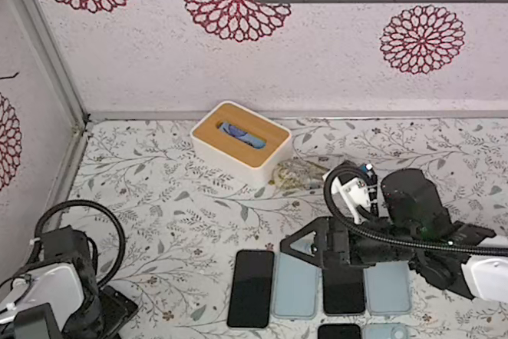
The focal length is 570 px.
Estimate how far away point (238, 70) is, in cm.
119.0
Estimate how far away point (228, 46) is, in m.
1.14
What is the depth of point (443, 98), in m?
1.26
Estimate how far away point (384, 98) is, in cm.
126.2
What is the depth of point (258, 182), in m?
1.10
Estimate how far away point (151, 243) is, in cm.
103.7
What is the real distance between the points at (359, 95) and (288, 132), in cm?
21.5
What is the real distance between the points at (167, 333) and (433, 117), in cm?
70.3
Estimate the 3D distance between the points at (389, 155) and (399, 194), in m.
0.49
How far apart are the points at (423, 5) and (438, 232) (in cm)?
55.1
